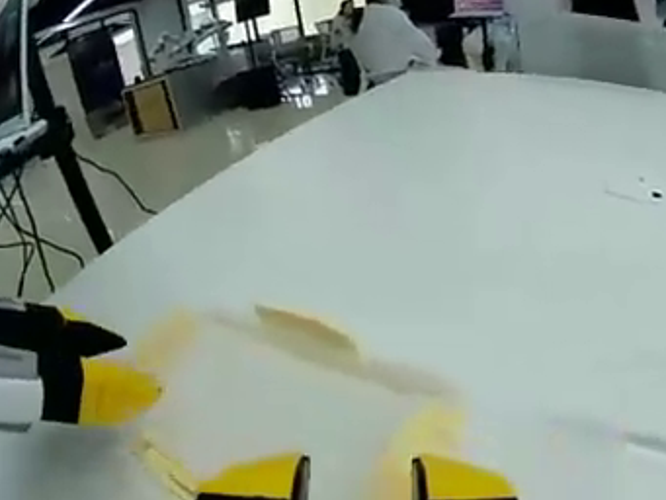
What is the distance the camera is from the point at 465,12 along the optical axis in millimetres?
2199

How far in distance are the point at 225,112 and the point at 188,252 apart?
435.3 cm

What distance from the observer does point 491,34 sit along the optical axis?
2550mm

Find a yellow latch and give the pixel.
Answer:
(401, 477)

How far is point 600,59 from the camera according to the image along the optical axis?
701mm

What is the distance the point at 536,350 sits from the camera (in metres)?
0.194

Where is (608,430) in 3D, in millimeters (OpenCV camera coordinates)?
(124, 82, 143)

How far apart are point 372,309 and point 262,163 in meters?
0.338

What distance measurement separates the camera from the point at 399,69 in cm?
188.6

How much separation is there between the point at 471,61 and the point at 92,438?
3919mm

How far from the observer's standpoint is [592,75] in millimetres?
727

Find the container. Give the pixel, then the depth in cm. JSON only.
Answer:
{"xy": [286, 391], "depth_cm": 20.5}

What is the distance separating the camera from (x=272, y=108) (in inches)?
156.65

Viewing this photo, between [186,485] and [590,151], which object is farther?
[590,151]

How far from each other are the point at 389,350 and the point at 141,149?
4.148 meters

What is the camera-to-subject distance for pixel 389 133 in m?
0.539

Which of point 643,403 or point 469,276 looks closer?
point 643,403

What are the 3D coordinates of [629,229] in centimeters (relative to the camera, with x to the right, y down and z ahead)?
(23.4, -1.7, 26.4)

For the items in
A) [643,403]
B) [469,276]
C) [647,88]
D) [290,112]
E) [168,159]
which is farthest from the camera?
[290,112]
